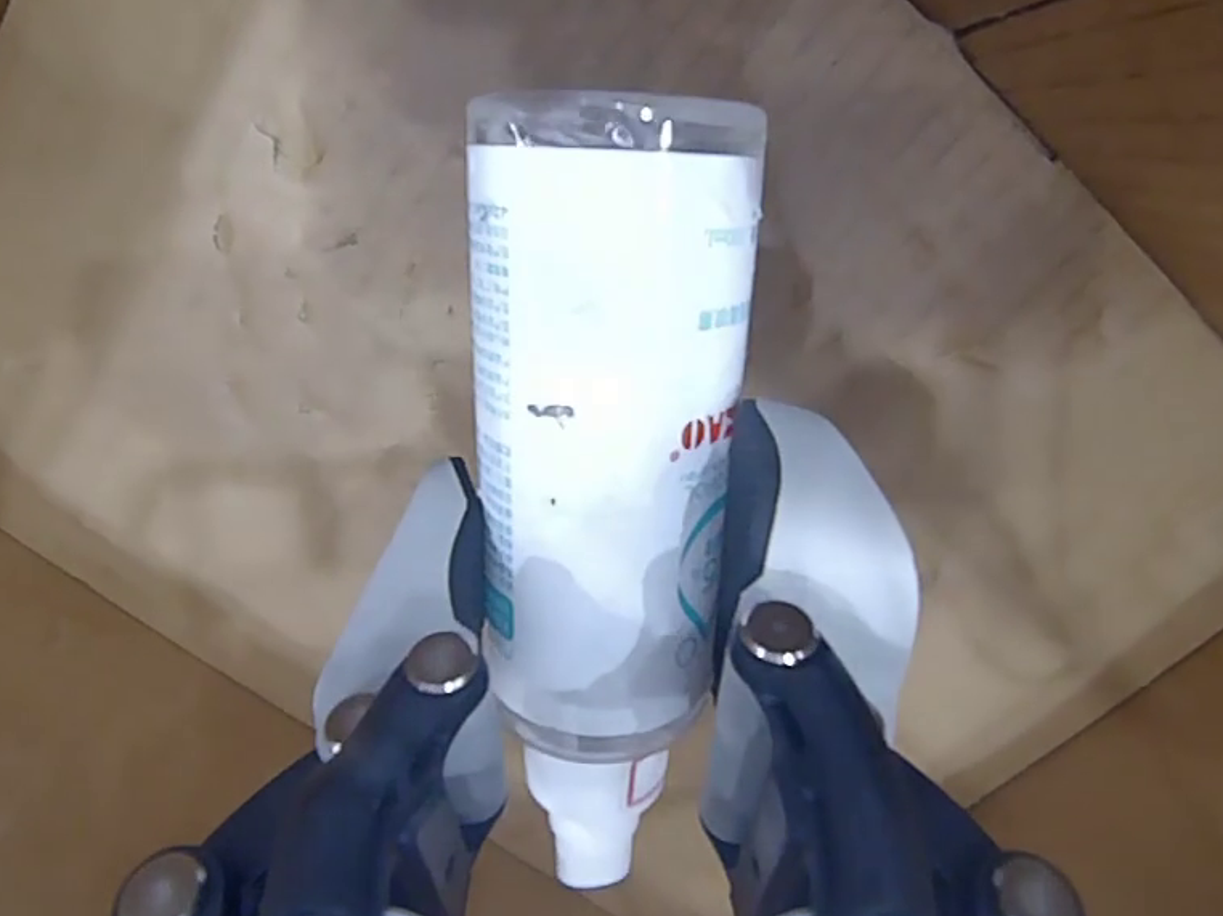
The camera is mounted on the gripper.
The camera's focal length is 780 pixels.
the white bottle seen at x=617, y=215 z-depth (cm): 8.5
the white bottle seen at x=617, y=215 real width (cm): 3.3
